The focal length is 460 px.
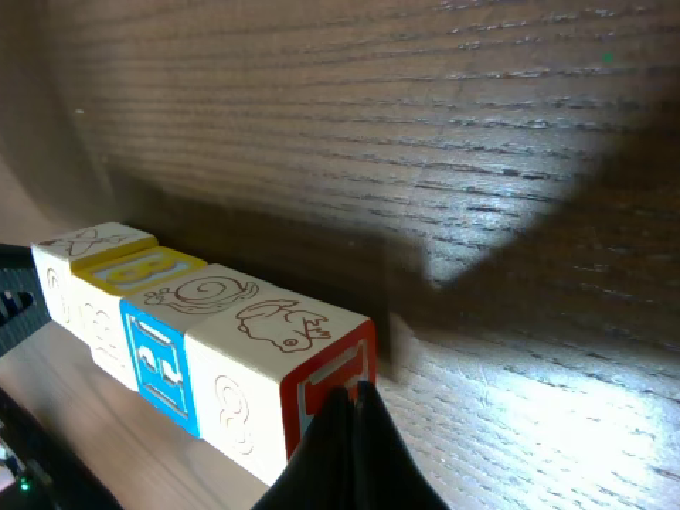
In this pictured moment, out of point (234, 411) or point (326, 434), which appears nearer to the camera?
point (326, 434)

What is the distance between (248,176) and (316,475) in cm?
7.7

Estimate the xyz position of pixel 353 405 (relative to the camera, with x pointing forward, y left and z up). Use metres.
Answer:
(0.085, -0.003, -0.028)

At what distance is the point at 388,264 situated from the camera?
0.327ft

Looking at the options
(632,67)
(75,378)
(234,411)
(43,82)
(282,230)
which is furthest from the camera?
(75,378)

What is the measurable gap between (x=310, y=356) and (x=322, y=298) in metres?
0.03

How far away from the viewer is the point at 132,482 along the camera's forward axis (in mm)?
326

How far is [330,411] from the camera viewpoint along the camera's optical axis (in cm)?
7.8

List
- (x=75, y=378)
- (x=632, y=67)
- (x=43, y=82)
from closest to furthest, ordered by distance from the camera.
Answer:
(x=632, y=67)
(x=43, y=82)
(x=75, y=378)

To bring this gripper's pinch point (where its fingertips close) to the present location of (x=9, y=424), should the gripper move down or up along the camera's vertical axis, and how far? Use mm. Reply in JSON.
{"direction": "down", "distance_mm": 145}

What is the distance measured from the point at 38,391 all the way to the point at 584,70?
1.575 feet

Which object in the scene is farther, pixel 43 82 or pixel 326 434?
pixel 43 82

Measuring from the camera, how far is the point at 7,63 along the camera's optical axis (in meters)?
0.18

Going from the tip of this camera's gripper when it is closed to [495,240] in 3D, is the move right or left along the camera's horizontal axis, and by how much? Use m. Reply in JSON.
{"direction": "right", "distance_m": 0.028}

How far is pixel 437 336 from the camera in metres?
0.10

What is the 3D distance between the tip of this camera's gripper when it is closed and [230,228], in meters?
0.06

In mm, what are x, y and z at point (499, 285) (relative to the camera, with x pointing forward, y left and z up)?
(86, -30, -6)

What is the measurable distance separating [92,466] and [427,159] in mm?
431

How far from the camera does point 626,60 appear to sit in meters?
0.06

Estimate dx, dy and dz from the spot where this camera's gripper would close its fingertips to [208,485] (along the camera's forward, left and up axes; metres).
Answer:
(0.133, 0.065, -0.080)

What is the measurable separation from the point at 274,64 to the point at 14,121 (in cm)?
15.9

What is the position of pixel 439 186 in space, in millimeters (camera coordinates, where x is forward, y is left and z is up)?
(85, -18, 13)

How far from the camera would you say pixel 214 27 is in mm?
103

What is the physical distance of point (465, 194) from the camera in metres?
0.08

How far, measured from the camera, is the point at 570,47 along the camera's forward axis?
0.209 ft

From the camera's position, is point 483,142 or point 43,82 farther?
point 43,82

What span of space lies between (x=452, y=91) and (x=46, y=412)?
1.612 ft
